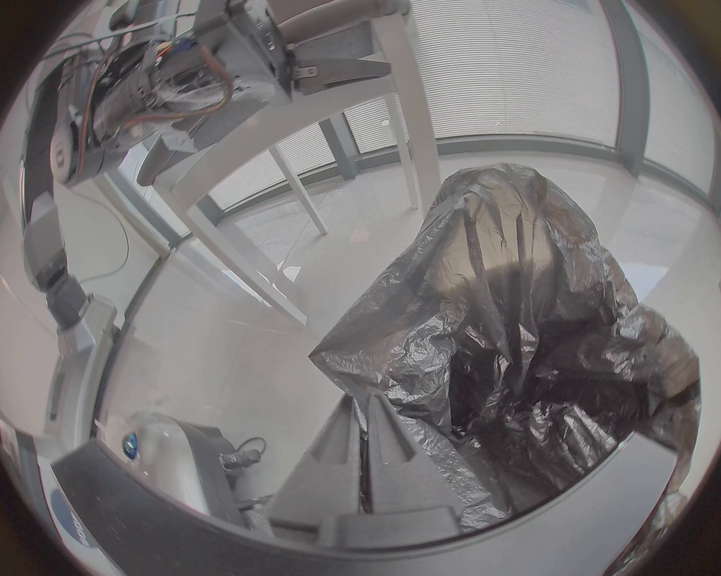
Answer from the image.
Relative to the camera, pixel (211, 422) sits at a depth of 400 millimeters.
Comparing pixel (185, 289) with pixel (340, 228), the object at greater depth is pixel (185, 289).
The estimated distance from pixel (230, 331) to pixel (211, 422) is 300 millimeters.
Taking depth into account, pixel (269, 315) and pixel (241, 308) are 167 millimeters apart.
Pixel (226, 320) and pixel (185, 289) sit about 700 millimeters from each other.
